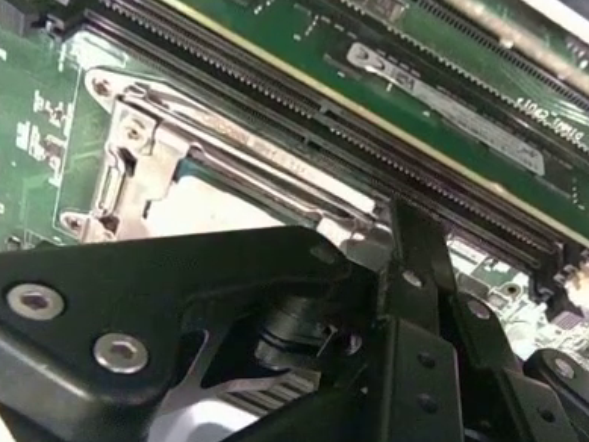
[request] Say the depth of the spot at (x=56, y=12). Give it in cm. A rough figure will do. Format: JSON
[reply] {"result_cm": 14}
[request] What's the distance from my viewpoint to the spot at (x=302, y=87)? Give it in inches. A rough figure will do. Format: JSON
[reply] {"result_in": 6}
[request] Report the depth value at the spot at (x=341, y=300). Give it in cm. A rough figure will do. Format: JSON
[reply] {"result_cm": 12}
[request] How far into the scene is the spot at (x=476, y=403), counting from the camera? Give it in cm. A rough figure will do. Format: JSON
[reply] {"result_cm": 10}
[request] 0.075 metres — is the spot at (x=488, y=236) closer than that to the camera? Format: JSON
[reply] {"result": false}
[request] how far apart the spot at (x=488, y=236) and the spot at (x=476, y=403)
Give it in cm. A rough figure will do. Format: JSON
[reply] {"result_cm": 6}
